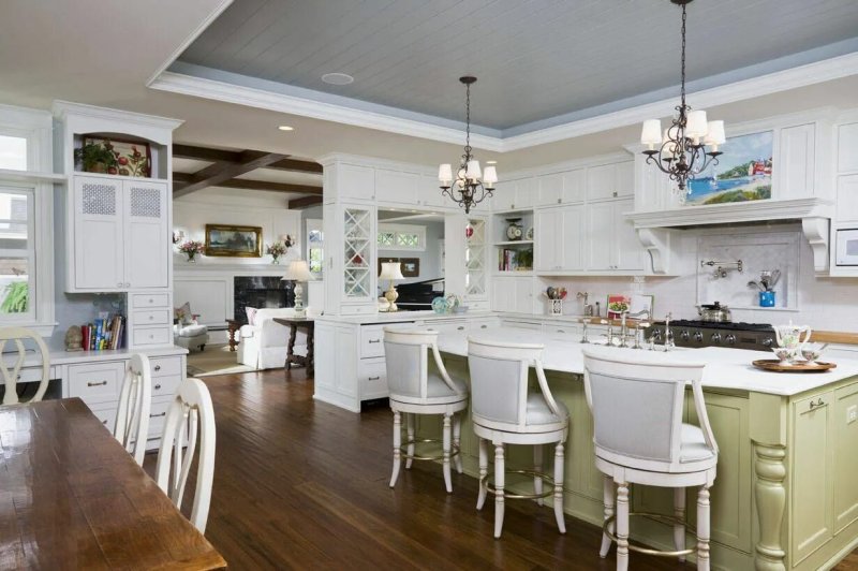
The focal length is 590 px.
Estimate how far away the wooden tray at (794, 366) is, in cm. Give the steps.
Endpoints: (752, 363), (835, 368)
Real span ~ 38.3 cm
Span in pixels = sqrt((835 - 752)**2 + (368 - 363)**2) = 83 px
Depth = focal length * real span / span in pixels = 590 * 38.3 / 83 = 272.3 cm
